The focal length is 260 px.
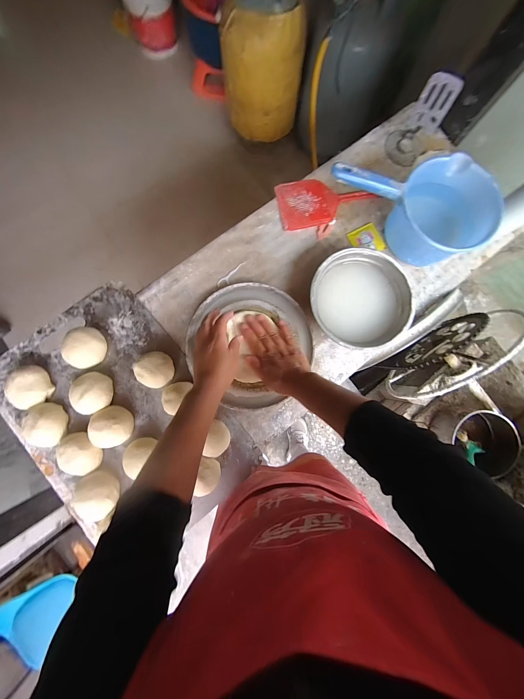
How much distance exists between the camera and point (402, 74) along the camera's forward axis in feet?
3.514

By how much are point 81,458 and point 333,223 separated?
65.3 centimetres

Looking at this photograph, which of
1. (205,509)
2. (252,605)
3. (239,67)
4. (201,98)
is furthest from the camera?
(201,98)

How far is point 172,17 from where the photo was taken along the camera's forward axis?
4.354 ft

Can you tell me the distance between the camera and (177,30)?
137.0 cm

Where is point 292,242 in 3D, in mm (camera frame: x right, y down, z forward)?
(63, -225, 546)

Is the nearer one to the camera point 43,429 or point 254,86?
point 43,429

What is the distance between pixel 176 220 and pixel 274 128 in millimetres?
631

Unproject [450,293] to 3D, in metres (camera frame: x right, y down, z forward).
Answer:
(0.399, -0.119, 0.552)

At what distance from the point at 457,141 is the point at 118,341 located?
2.814 feet

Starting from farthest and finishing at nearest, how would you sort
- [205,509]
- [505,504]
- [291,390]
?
[205,509] > [291,390] > [505,504]

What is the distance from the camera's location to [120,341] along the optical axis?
496 mm

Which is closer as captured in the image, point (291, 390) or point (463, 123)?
point (291, 390)

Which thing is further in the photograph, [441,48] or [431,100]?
[441,48]

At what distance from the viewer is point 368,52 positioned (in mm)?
944

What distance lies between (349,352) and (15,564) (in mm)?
1210

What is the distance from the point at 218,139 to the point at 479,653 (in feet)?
6.472

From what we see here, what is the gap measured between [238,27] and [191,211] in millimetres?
664

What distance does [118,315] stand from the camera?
1.649 ft

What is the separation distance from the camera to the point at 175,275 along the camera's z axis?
0.521m

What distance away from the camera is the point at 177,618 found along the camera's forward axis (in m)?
0.212

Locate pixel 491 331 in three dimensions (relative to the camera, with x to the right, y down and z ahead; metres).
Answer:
(0.729, -0.056, 0.828)

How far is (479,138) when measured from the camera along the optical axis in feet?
1.865
